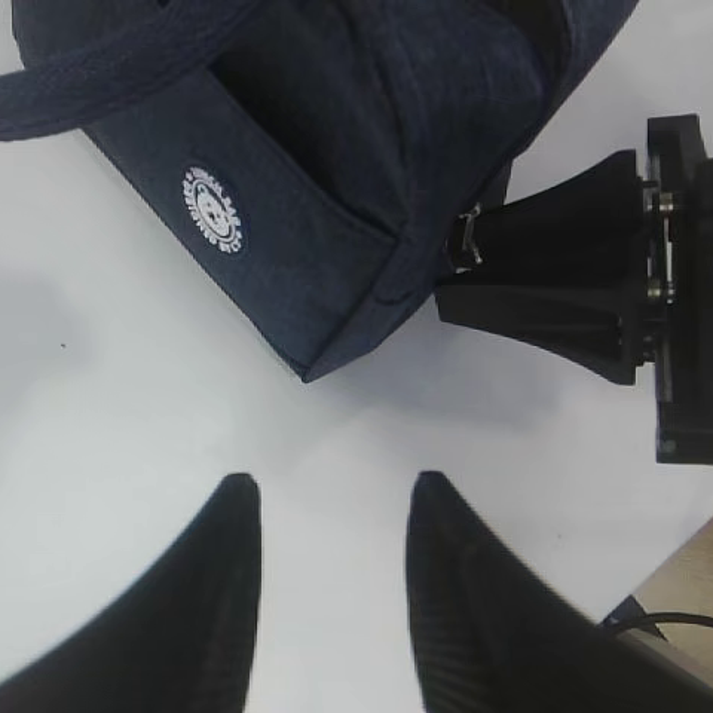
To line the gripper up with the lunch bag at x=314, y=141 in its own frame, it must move five centimetres up.
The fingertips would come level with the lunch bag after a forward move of ten centimetres.
